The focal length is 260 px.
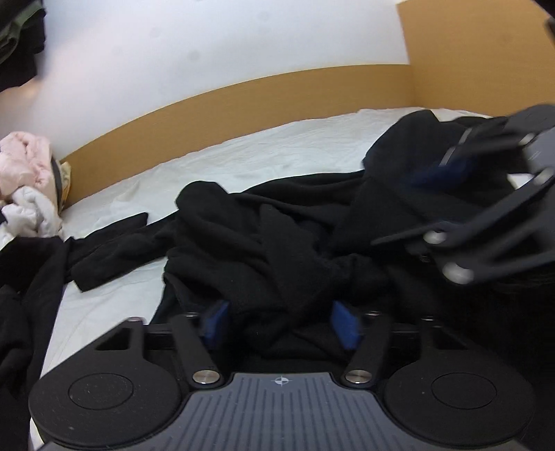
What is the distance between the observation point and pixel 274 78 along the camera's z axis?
2.792ft

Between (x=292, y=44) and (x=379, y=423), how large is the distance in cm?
110.3

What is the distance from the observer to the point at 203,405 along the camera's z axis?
5.0 cm

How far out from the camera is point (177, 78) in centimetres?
79.0

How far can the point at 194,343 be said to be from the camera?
0.076 meters

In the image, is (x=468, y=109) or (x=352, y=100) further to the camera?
(x=352, y=100)

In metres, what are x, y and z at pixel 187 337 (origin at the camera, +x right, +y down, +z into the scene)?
(-0.033, 0.035, 0.080)

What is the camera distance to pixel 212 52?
770mm

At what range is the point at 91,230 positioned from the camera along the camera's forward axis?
44.8 cm

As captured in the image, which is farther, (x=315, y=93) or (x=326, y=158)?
(x=315, y=93)

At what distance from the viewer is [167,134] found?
2.857ft

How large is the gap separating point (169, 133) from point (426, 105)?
1094mm

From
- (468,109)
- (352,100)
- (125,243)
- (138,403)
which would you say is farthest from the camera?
(352,100)

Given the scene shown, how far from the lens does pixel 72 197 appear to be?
87.7cm

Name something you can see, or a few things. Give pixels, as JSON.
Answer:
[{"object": "white sheet", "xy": [243, 156]}, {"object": "black garment", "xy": [278, 236]}]

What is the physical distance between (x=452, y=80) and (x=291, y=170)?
85.4 centimetres

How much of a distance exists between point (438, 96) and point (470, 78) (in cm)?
20.6

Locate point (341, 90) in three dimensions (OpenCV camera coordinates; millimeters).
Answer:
(237, -595, 914)
